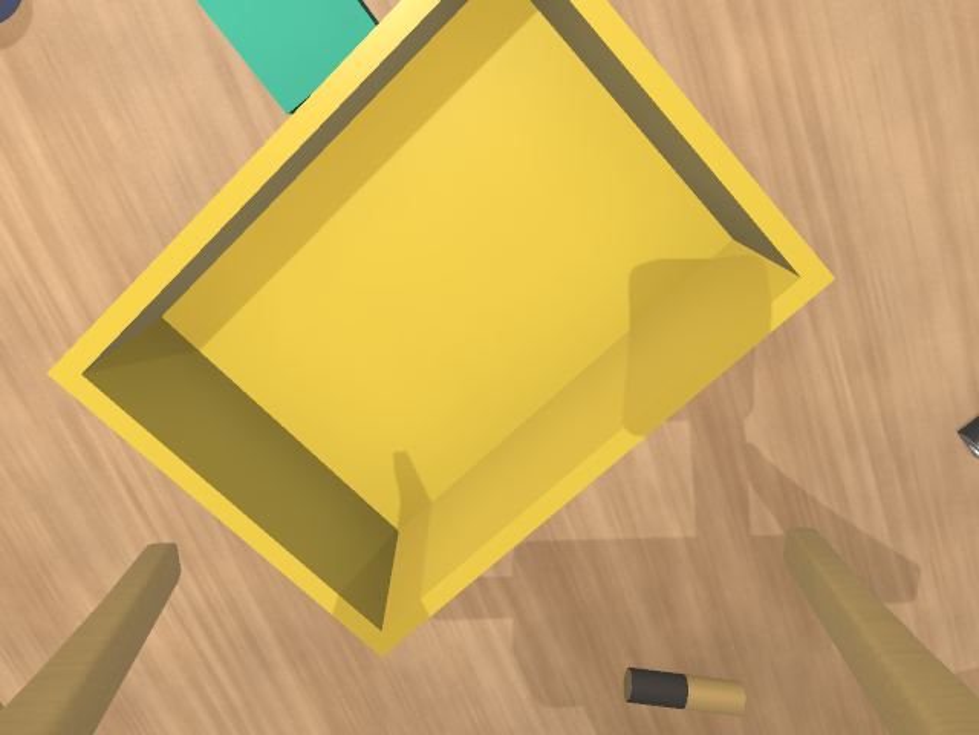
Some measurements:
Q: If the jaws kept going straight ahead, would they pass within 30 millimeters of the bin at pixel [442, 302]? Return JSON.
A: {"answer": true}
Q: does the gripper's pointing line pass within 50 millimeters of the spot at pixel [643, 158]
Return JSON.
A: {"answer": false}
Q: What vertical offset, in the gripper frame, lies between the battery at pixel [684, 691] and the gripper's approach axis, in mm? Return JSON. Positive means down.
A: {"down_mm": 168}
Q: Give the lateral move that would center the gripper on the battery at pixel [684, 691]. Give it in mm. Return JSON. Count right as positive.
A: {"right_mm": 87}
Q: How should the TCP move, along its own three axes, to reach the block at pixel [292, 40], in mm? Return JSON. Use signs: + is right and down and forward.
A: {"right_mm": -56, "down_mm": -88, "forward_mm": 144}
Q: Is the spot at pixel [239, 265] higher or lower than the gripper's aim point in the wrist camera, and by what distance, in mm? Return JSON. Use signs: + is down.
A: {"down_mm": -12}
